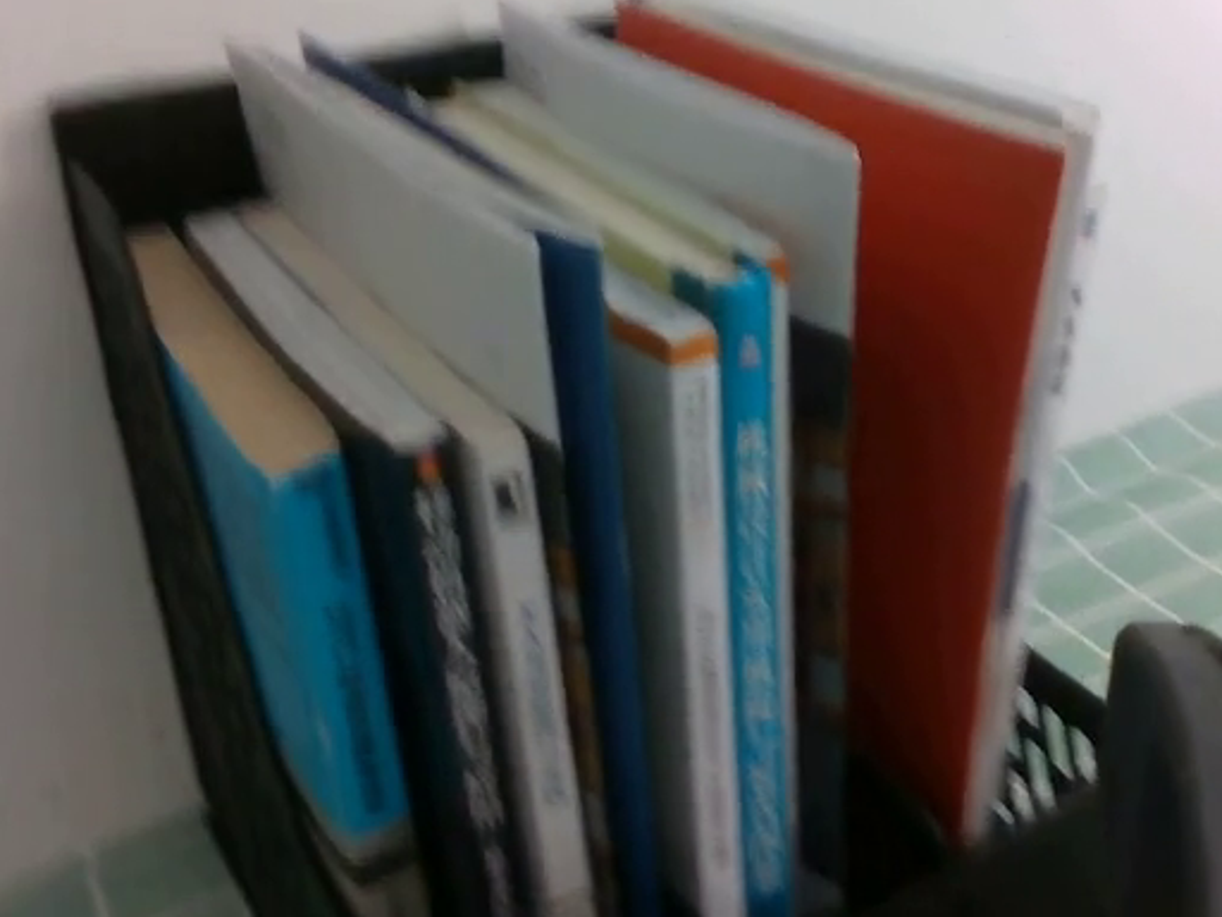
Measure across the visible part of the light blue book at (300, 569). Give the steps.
Real span ≈ 17.3 cm
Edge pixels: (218, 292), (384, 853)
Span in pixels = sqrt((384 - 218)^2 + (853 - 292)^2) = 585 px
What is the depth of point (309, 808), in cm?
44.1
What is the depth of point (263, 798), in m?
0.485
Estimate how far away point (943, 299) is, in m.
0.427
